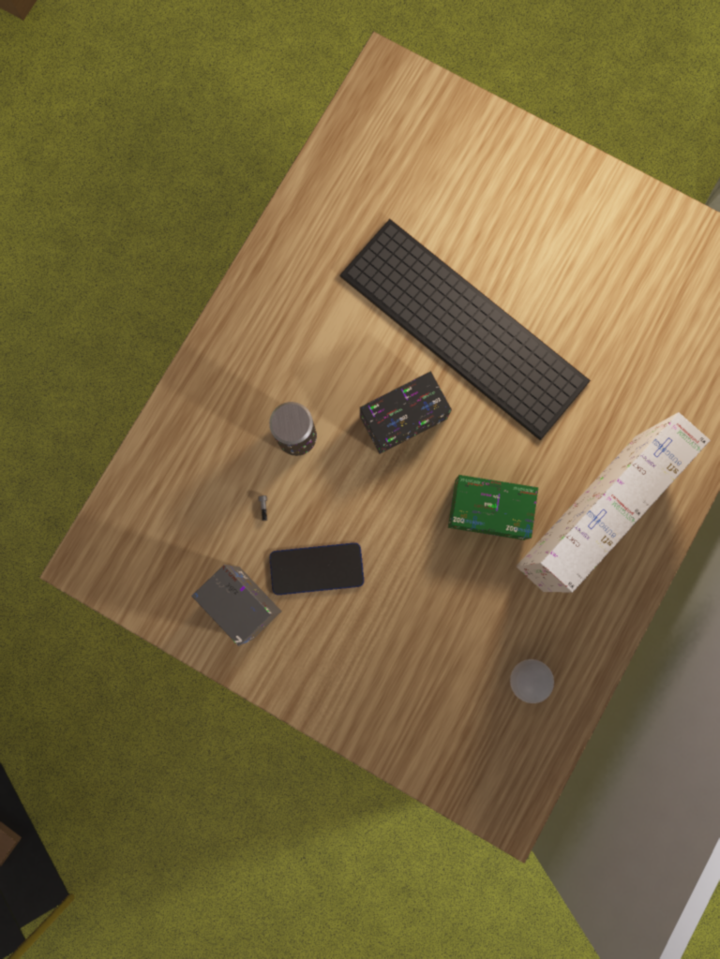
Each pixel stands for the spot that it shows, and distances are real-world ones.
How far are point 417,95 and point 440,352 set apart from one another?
0.465 meters

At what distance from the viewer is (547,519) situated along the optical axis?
1400 mm

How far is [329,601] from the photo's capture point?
1.386 meters

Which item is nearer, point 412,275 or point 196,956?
point 412,275

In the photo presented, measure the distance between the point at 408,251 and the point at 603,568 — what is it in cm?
61.6

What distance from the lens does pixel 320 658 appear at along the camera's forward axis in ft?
4.510

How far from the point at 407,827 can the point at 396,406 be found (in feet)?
4.175

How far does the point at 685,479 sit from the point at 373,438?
51.7cm

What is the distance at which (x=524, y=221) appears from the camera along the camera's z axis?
146.4cm

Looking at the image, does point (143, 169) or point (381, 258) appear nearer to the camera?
point (381, 258)

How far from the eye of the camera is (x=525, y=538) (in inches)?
53.82

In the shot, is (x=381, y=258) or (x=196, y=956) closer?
(x=381, y=258)

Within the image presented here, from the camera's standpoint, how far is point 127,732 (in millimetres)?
2181

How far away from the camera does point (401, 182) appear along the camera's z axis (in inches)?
58.02

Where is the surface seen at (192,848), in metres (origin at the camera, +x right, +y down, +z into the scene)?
(-0.418, 0.923, 2.145)

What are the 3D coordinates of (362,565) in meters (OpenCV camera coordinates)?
(0.004, 0.138, 1.386)

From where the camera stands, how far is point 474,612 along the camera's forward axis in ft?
4.535

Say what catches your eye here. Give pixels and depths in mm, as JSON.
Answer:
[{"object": "can", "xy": [293, 428], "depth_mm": 1297}]
